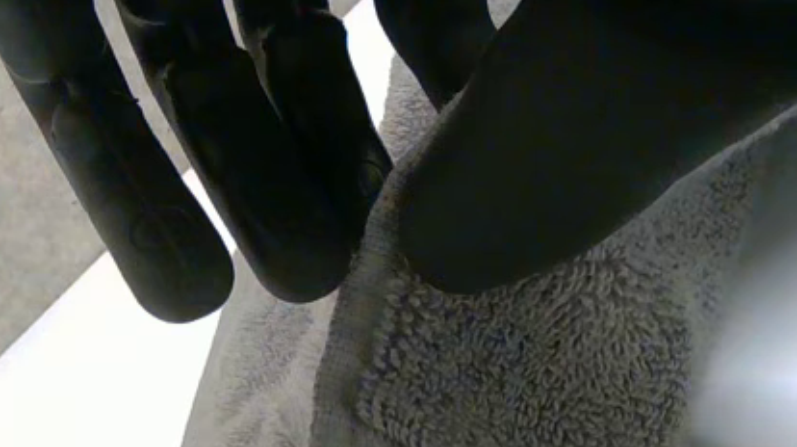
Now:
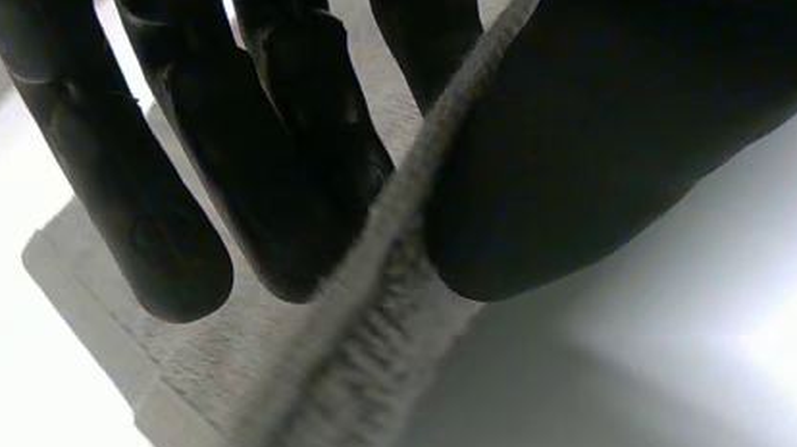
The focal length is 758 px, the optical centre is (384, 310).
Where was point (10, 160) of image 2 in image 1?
[55, 363]
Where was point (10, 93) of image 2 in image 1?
[65, 292]
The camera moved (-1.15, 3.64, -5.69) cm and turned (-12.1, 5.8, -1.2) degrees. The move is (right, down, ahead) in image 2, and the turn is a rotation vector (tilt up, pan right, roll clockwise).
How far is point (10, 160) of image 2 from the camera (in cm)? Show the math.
Same point in image 1: (55, 363)
Lens distortion: small
Without the rotation = (55, 363) rotated by (12.1, -5.8, 1.2) degrees = (-44, 192)
Shift in x = -44 - 10 = -54 px
Pixels from centre = -44 - 384 = -428 px
Depth = (focal length × move right - pixels from centre × move ahead) / shift = (758 × (-1.15) - (-428) × (-5.69)) / (-54) = (-871.7 - 2435.32) / (-54) = -3307.02 / (-54) = 61.2 cm
